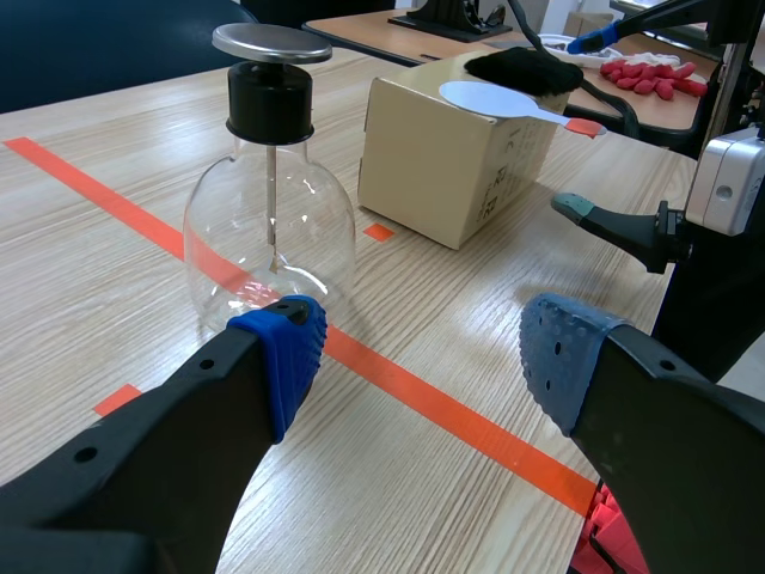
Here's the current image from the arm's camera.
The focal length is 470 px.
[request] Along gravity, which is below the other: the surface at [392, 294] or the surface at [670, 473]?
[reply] the surface at [392, 294]
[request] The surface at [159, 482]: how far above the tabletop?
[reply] around 0.130 m
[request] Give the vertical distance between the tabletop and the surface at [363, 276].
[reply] around 0.000 m
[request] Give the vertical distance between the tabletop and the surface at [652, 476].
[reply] around 0.129 m
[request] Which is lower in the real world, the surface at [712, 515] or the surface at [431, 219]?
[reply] the surface at [431, 219]
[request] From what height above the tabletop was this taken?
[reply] around 0.207 m
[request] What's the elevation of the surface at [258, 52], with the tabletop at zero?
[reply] around 0.154 m
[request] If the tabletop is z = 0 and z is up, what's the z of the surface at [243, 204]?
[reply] around 0.086 m
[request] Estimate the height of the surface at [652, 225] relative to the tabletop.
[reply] around 0.058 m
